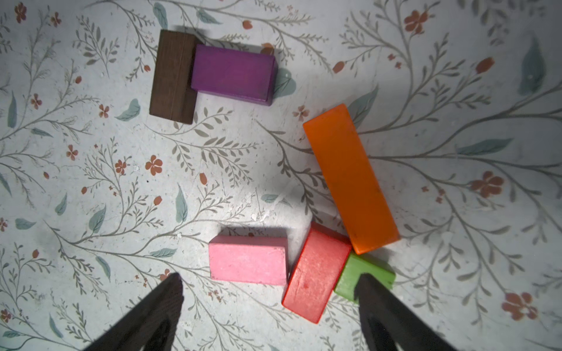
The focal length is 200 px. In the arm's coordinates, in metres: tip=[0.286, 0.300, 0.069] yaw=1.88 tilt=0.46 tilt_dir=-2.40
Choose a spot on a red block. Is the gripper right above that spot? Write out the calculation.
Red block: at (326, 249)
Where the gripper would land: (287, 242)
Gap right in the image ≈ 0.028 m
Gap up in the image ≈ 0.001 m
Image right, in the arm's axes = (cos(yaw), sin(yaw)) = (cos(1.88), sin(1.88)) = (-0.304, 0.953)
Image up, in the arm's axes = (-sin(yaw), cos(yaw)) = (-0.953, -0.304)
Move = gap right × image right + gap up × image up = 0.028 × (-0.304, 0.953) + 0.001 × (-0.953, -0.304) = (-0.009, 0.026) m
Target = tip + move = (0.286, 0.300) + (-0.009, 0.026) = (0.277, 0.326) m
Length of the move = √((-0.009)² + 0.026²) = 0.028 m
Lined up (within 0.02 m)? 0.028 ≥ 0.02, so no
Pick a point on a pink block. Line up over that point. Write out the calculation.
Pink block: at (244, 259)
Where the gripper would land: (287, 242)
Gap right in the image ≈ -0.031 m
Gap up in the image ≈ -0.012 m
Image right, in the arm's axes = (cos(yaw), sin(yaw)) = (cos(1.88), sin(1.88)) = (-0.304, 0.953)
Image up, in the arm's axes = (-sin(yaw), cos(yaw)) = (-0.953, -0.304)
Move = gap right × image right + gap up × image up = -0.031 × (-0.304, 0.953) + (-0.012) × (-0.953, -0.304) = (0.021, -0.026) m
Target = tip + move = (0.286, 0.300) + (0.021, -0.026) = (0.307, 0.274) m
Length of the move = √(0.021² + (-0.026)²) = 0.033 m
Lined up before moving (within 0.02 m)? 0.033 ≥ 0.02, so no
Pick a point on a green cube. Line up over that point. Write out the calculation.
Green cube: at (358, 266)
Where the gripper would land: (287, 242)
Gap right in the image ≈ 0.048 m
Gap up in the image ≈ -0.008 m
Image right, in the arm's axes = (cos(yaw), sin(yaw)) = (cos(1.88), sin(1.88)) = (-0.304, 0.953)
Image up, in the arm's axes = (-sin(yaw), cos(yaw)) = (-0.953, -0.304)
Move = gap right × image right + gap up × image up = 0.048 × (-0.304, 0.953) + (-0.008) × (-0.953, -0.304) = (-0.007, 0.048) m
Target = tip + move = (0.286, 0.300) + (-0.007, 0.048) = (0.279, 0.348) m
Length of the move = √((-0.007)² + 0.048²) = 0.049 m
Lined up before moving (within 0.02 m)? 0.049 ≥ 0.02, so no
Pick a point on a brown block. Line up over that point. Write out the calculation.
Brown block: at (174, 96)
Where the gripper would land: (287, 242)
Gap right in the image ≈ -0.084 m
Gap up in the image ≈ 0.100 m
Image right, in the arm's axes = (cos(yaw), sin(yaw)) = (cos(1.88), sin(1.88)) = (-0.304, 0.953)
Image up, in the arm's axes = (-sin(yaw), cos(yaw)) = (-0.953, -0.304)
Move = gap right × image right + gap up × image up = -0.084 × (-0.304, 0.953) + 0.100 × (-0.953, -0.304) = (-0.070, -0.110) m
Target = tip + move = (0.286, 0.300) + (-0.070, -0.110) = (0.216, 0.190) m
Length of the move = √((-0.070)² + (-0.110)²) = 0.130 m
Lined up before moving (within 0.02 m)? 0.130 ≥ 0.02, so no
